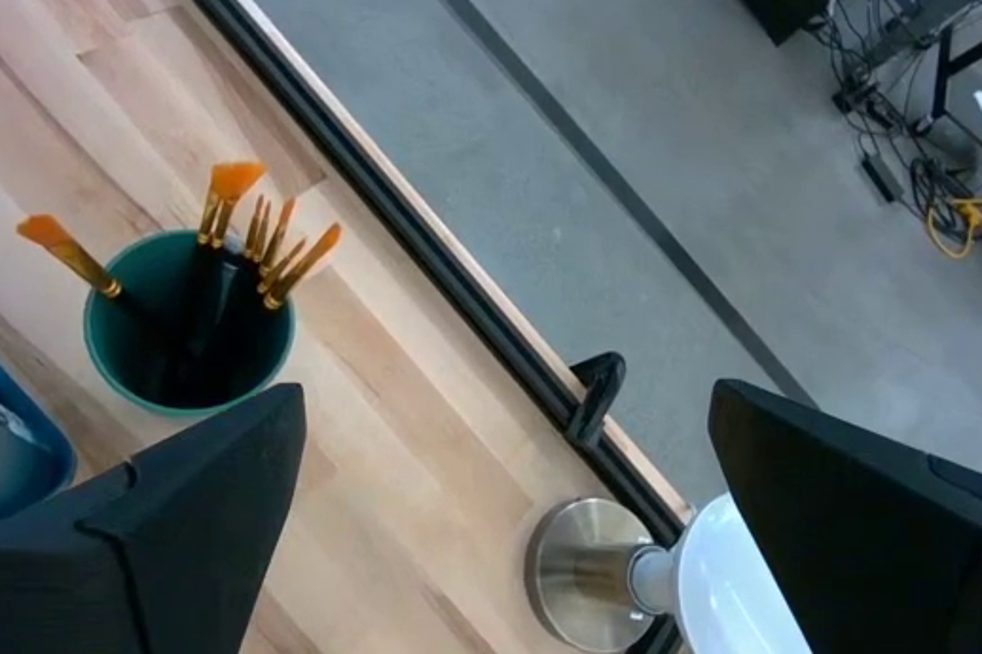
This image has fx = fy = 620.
If the green cup at pixel [129, 353] were knocked straight sideways toward the farther of the photo's left and right edges, which edge would it head for, left or right?
1. left
2. right
Answer: 2
If the green cup at pixel [129, 353] gets picked up only if it is not farther from the camera than the black frame rail at pixel [575, 416], does the green cup at pixel [129, 353] get picked up?
1. yes
2. no
Answer: 1
If the green cup at pixel [129, 353] and the black frame rail at pixel [575, 416] were towed in a line straight toward the camera, would the black frame rail at pixel [575, 416] be in front?
1. yes
2. no
Answer: 2
Seen from the camera, does reaching the green cup at pixel [129, 353] from its left put the hand between the black frame rail at pixel [575, 416] and the green cup at pixel [129, 353]?
1. yes
2. no
Answer: 2
